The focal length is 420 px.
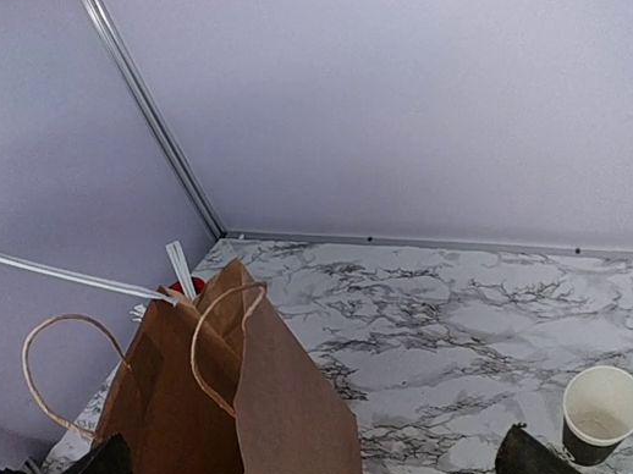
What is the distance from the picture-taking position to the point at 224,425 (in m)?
0.40

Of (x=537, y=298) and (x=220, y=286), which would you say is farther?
(x=537, y=298)

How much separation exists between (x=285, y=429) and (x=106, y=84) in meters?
0.85

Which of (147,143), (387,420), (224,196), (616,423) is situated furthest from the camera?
(224,196)

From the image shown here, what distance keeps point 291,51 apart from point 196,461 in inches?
24.30

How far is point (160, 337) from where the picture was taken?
36.6 cm

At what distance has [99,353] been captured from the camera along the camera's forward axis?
826 millimetres

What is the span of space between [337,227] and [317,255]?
0.08 metres

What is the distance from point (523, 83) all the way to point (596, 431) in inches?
18.07

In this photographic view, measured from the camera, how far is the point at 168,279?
0.99 metres

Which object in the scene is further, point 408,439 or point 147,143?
point 147,143

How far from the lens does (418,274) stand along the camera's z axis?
0.72 meters

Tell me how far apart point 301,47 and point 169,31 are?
303 mm

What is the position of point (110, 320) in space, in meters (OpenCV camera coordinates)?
(-0.461, 0.185, 0.855)

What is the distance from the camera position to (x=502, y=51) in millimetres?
506

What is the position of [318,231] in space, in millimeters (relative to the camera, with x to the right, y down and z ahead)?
(4, -12, 937)

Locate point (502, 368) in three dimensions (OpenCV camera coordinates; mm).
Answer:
(255, 177, 518)

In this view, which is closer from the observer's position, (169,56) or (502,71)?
(502,71)

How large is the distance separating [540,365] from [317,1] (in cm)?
62.0

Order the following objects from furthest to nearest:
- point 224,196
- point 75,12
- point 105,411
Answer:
point 224,196 → point 75,12 → point 105,411

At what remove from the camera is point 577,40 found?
17.31 inches

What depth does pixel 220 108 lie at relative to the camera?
0.83 metres

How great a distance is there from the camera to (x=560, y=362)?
486 mm
